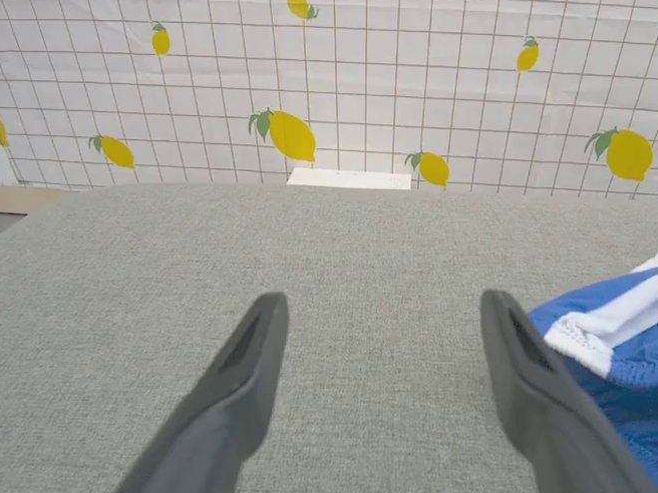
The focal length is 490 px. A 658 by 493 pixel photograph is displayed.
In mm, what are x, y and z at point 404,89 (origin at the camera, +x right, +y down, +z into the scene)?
(126, -263, 820)

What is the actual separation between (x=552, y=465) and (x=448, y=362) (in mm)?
154

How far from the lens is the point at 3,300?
0.295 m

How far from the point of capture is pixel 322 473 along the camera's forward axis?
0.596ft

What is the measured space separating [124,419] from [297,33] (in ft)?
2.365

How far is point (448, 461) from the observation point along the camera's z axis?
0.181 metres

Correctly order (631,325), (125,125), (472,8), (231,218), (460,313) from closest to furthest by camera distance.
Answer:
(631,325)
(460,313)
(231,218)
(472,8)
(125,125)

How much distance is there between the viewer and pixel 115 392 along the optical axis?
22.3 cm

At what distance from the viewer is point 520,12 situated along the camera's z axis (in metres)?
0.729

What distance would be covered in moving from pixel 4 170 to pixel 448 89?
0.900 m

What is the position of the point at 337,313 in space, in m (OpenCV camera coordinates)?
(0.004, 0.035, 0.256)

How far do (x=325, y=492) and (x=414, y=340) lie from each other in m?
0.087

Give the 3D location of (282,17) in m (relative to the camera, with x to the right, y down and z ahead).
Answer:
(-0.072, -0.360, 0.789)

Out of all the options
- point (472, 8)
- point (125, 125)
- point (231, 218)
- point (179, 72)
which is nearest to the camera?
point (231, 218)

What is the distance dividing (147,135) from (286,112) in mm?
273

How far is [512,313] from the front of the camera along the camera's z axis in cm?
9.7

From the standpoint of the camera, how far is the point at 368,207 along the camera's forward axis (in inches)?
14.39

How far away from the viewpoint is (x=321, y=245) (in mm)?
314

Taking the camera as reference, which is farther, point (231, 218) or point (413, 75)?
point (413, 75)

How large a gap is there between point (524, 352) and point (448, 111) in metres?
0.798

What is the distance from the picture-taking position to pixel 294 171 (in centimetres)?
92.0

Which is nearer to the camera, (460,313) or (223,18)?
(460,313)

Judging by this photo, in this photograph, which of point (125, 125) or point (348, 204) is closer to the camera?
point (348, 204)
